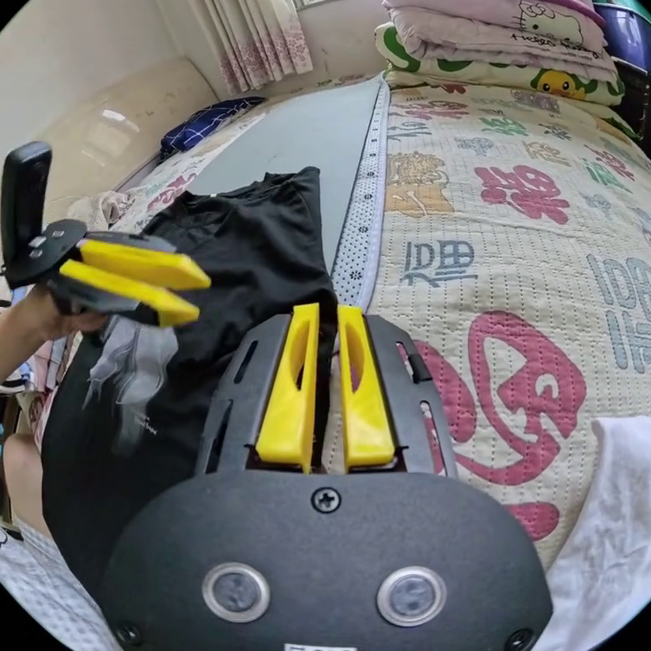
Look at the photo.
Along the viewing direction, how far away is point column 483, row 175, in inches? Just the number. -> 10.2
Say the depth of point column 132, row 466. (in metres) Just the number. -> 0.177
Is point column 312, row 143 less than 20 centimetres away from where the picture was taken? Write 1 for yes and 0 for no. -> 0
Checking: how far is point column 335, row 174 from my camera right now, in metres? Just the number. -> 0.322
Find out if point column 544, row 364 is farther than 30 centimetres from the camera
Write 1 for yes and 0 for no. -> 0
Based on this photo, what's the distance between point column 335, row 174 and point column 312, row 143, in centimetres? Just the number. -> 17.8
